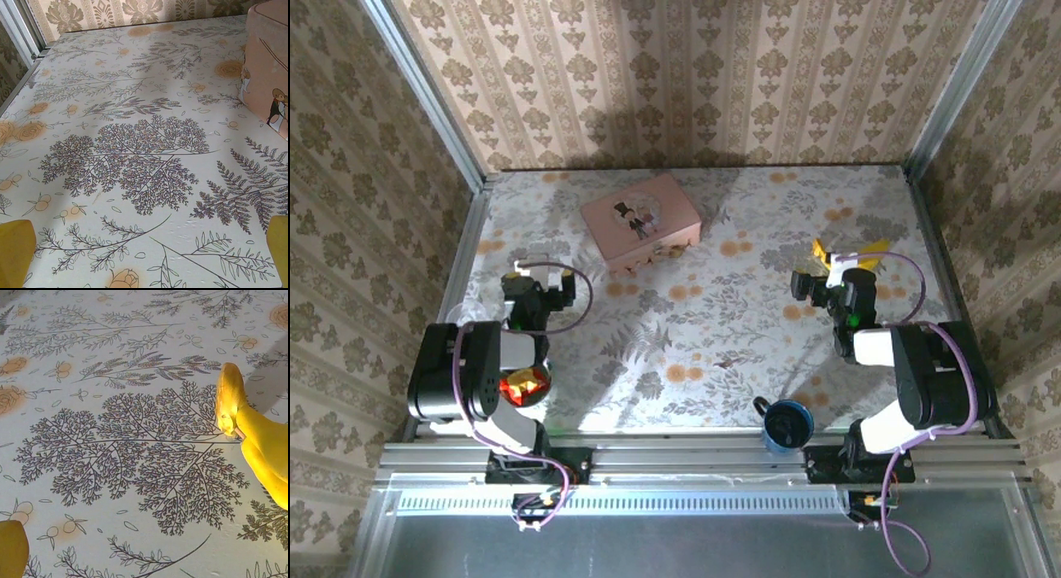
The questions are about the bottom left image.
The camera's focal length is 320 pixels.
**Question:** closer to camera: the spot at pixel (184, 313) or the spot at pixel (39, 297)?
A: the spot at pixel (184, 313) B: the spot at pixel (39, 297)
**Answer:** A: the spot at pixel (184, 313)

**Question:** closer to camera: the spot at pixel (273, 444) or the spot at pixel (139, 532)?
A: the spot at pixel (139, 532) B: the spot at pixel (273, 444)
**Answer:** B: the spot at pixel (273, 444)

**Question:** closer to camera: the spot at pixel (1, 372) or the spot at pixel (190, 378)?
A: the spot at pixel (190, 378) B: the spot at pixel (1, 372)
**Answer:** A: the spot at pixel (190, 378)

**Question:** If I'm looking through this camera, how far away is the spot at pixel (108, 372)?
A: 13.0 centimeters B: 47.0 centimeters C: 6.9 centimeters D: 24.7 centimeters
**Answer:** D: 24.7 centimeters

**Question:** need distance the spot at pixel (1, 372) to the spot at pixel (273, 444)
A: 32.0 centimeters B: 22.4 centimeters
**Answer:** B: 22.4 centimeters

